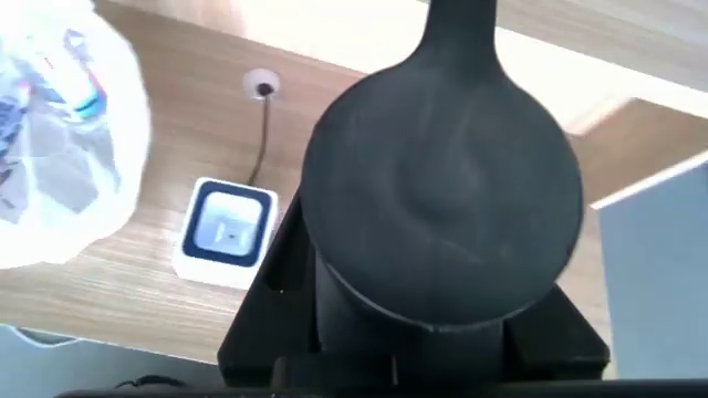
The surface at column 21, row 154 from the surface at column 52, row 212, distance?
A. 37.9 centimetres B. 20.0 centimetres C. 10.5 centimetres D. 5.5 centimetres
C

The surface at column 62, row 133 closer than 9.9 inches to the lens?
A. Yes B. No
B

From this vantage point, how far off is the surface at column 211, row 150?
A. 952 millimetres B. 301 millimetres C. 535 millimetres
C

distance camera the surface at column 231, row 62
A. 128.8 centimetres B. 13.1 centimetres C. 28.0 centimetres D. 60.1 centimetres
D

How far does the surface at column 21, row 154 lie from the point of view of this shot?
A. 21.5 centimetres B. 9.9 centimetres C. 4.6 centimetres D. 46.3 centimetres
D

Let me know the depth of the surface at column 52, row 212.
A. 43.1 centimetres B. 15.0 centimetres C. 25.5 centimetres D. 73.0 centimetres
A

